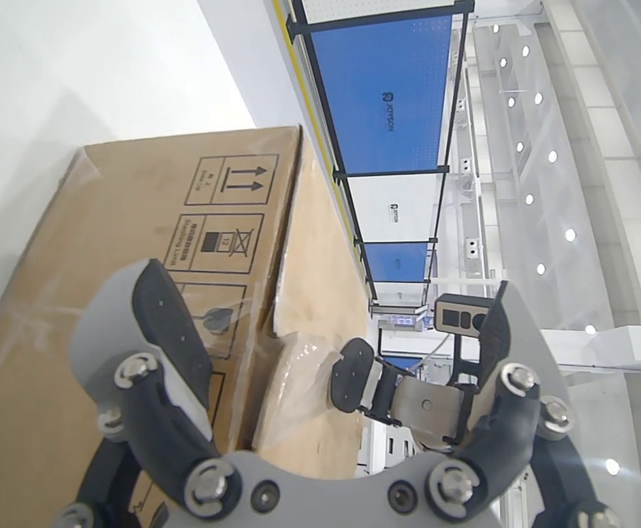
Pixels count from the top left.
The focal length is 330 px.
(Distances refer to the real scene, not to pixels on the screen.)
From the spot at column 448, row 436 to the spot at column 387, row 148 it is 300.7 cm.
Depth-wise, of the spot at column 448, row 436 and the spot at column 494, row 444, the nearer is the spot at column 494, row 444.
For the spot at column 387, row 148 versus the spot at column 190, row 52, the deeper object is the spot at column 387, row 148.
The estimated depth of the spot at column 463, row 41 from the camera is 208.4 cm.
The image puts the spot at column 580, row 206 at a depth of 526.0 cm.
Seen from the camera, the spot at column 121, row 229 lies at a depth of 18.3 cm.
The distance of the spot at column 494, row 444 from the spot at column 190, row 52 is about 40.8 cm.
